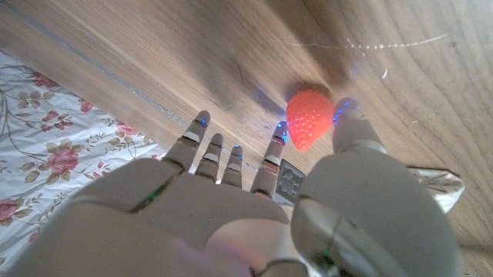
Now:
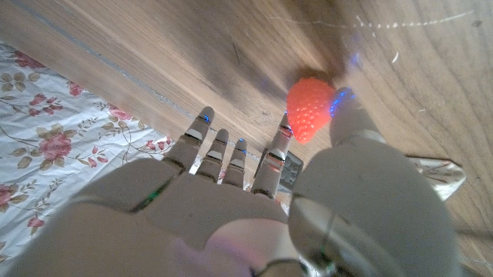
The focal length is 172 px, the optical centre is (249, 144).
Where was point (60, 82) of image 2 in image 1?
[72, 100]
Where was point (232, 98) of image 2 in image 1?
[235, 112]
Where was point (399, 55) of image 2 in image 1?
[388, 71]
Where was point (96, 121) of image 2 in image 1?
[103, 137]
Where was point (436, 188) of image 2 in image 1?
[436, 197]
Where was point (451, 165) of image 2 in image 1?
[449, 175]
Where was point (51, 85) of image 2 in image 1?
[63, 102]
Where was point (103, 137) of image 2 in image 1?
[109, 152]
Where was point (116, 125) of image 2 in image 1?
[122, 140]
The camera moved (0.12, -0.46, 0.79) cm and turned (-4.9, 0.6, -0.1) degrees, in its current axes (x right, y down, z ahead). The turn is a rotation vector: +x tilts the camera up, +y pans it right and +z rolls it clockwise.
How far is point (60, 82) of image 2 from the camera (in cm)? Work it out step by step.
Match in image 1: (72, 100)
Lens distortion: small
Corrected for the turn = (72, 100) rotated by (4.9, -0.6, 0.1) degrees = (64, 83)
Parallax in x = 64 − 60 = 4 px, too small to triangulate
Estimated depth ≈ 42.3 cm
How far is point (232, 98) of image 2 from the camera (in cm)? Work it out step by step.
Match in image 1: (235, 112)
Lens distortion: small
Corrected for the turn = (235, 112) rotated by (4.9, -0.6, 0.1) degrees = (233, 96)
Parallax in y = 96 − 98 = -2 px, too small to triangulate
Estimated depth ≈ 21.3 cm
